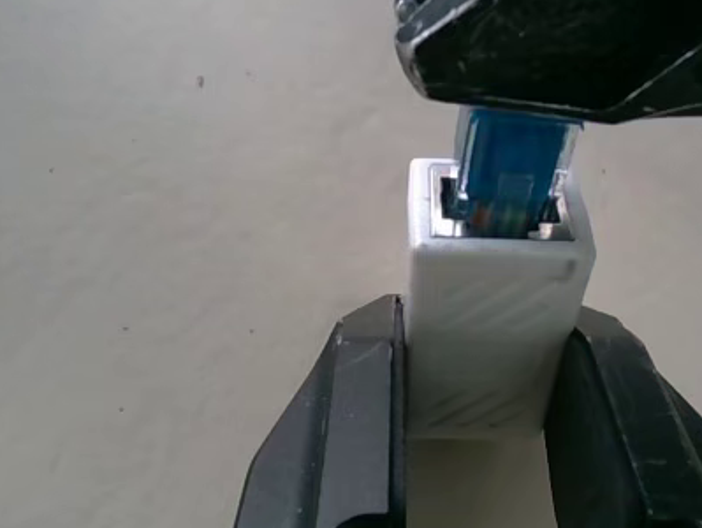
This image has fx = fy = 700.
The depth at the spot at [363, 256] is 0.109m.
In camera coordinates, the white coupler at pixel [497, 298] has a depth of 0.077m.
Of the two, the spot at [512, 125] and the spot at [270, 132], the one nearest the camera is the spot at [512, 125].
The depth at the spot at [113, 164] is 0.112m.
The depth of the spot at [115, 117] is 0.115m.
